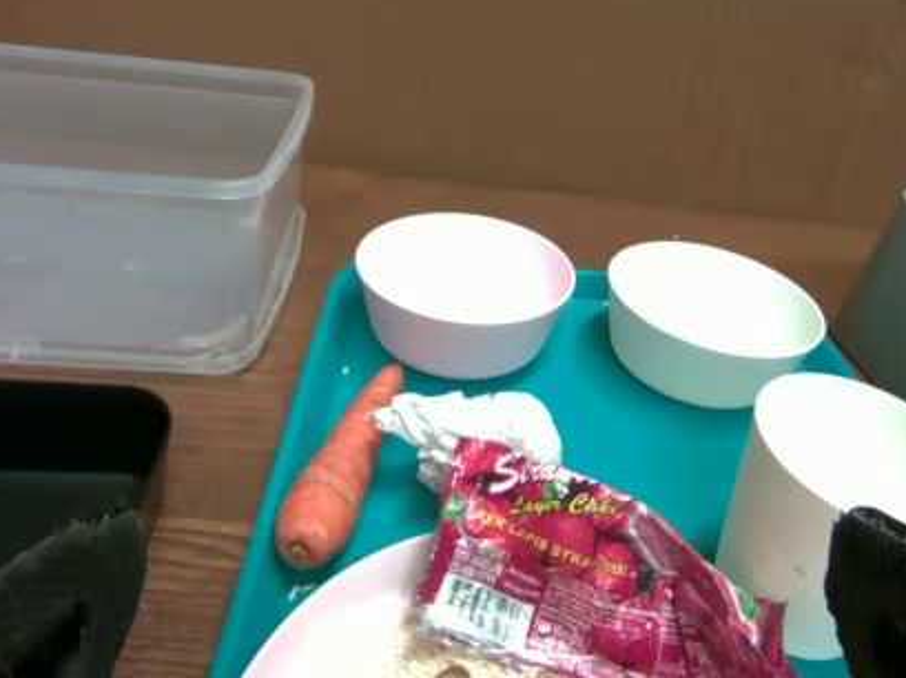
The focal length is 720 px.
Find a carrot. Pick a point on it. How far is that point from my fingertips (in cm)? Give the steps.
Where the fingertips would meet: at (482, 535), depth ≈ 9.5 cm
Carrot: at (340, 468), depth ≈ 28.1 cm
Ahead = object depth - fingertip depth = 28.1 - 9.5 = 18.6 cm
Right of the fingertips ≈ -5.8 cm
Down from the fingertips ≈ 4.0 cm
Distance = √(ahead² + right² + down²) = √(18.6² + (-5.8)² + 4.0²) = 19.9 cm
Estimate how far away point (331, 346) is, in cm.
37.8
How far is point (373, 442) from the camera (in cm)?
30.7
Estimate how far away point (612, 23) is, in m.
0.552
